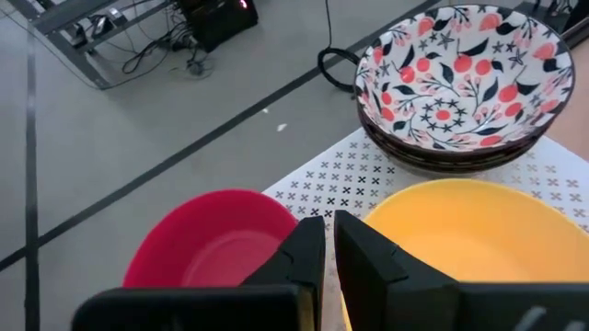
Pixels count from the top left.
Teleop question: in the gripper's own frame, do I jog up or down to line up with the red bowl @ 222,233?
Down
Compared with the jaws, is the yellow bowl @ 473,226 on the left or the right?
Right
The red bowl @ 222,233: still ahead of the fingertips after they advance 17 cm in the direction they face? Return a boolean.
False
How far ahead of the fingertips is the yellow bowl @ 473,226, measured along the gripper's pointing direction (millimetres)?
57 mm
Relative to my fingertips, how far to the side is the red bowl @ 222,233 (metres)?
0.066 m left
